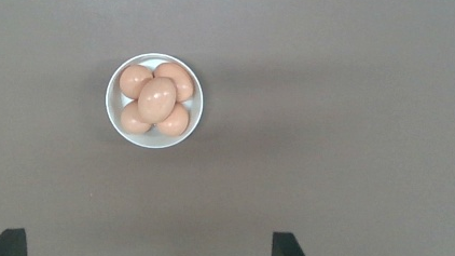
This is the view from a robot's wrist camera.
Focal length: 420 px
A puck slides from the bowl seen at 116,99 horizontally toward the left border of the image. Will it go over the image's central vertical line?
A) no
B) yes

A)

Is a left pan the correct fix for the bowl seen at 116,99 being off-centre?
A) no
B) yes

B)

